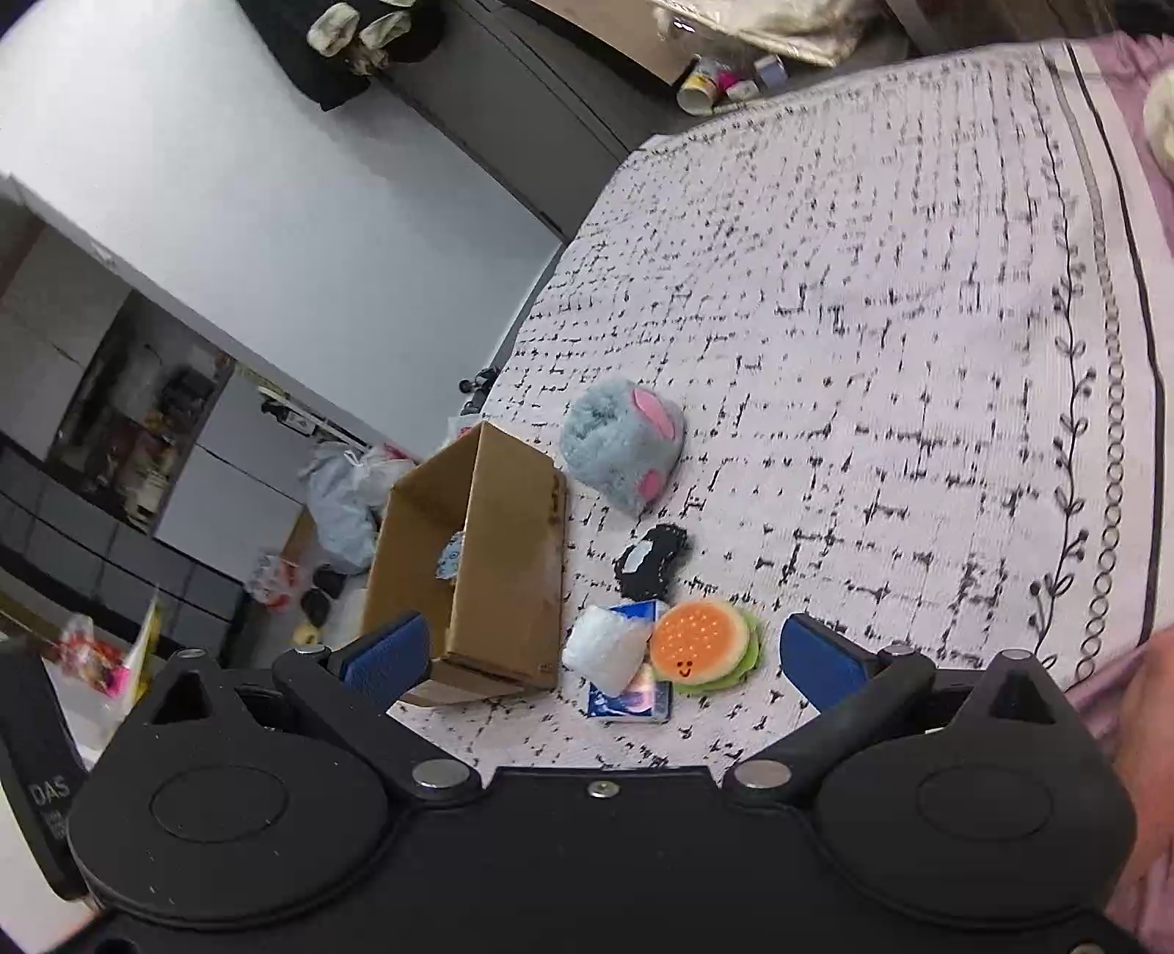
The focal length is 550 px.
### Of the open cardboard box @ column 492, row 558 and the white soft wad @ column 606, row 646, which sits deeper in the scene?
The open cardboard box.

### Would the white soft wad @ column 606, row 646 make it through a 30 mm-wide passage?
No.

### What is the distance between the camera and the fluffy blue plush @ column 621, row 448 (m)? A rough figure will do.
0.36 m.

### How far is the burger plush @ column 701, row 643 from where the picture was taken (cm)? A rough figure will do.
26 cm.

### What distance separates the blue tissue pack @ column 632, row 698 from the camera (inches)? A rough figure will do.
11 in.

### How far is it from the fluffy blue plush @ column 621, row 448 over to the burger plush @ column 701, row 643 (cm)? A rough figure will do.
14 cm.

